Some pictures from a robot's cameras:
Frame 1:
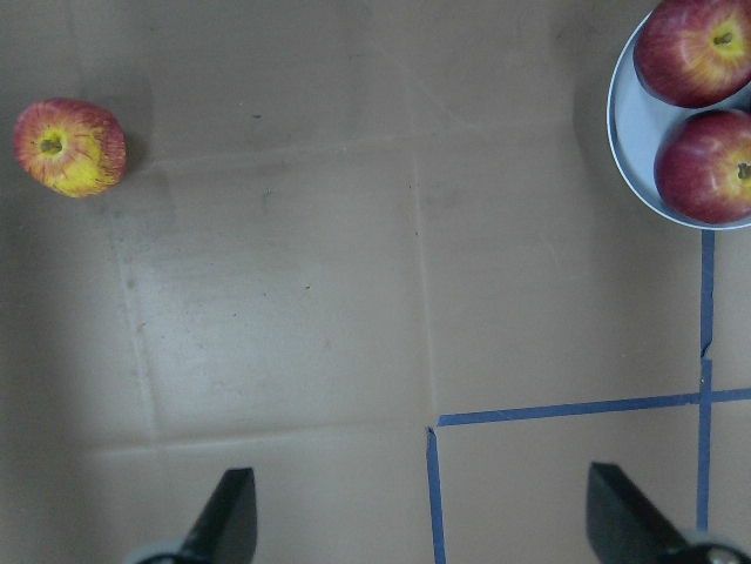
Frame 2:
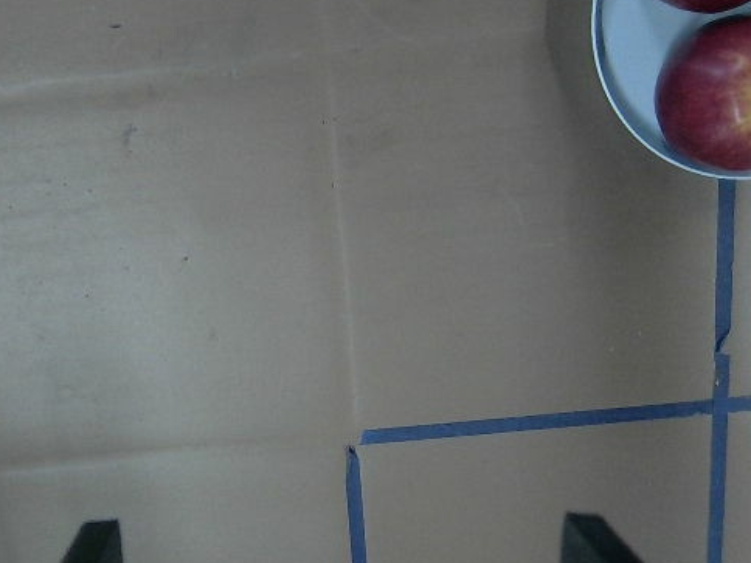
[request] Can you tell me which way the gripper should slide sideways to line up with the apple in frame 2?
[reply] Right
